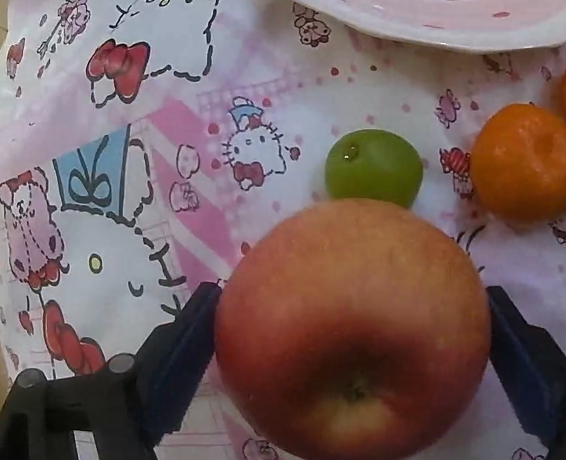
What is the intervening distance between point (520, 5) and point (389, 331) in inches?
6.67

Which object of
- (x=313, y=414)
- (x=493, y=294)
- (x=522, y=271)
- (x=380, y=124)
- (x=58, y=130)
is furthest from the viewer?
(x=58, y=130)

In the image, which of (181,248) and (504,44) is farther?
(181,248)

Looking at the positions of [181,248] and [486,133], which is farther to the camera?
[181,248]

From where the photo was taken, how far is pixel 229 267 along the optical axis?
0.477 feet

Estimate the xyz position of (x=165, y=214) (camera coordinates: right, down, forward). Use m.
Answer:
(-0.051, -0.006, 0.152)

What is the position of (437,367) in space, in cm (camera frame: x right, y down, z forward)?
(3.1, 3.0, 6.8)

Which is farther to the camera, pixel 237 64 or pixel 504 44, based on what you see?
pixel 237 64

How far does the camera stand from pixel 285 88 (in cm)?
14.6

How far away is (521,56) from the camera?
0.13 metres

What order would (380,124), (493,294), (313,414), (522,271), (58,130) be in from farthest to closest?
(58,130) → (380,124) → (522,271) → (493,294) → (313,414)

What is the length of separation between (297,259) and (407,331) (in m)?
0.03

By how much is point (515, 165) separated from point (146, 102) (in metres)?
0.15

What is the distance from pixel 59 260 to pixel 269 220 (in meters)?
0.12

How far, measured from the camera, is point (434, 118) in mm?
133

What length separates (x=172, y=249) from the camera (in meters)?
0.15

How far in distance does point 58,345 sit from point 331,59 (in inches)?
7.79

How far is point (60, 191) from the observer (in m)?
0.16

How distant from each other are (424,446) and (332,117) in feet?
0.40

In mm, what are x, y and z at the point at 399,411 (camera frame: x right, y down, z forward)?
(24, 41, 72)

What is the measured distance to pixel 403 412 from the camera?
72mm

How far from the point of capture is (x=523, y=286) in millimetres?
116

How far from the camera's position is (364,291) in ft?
0.23
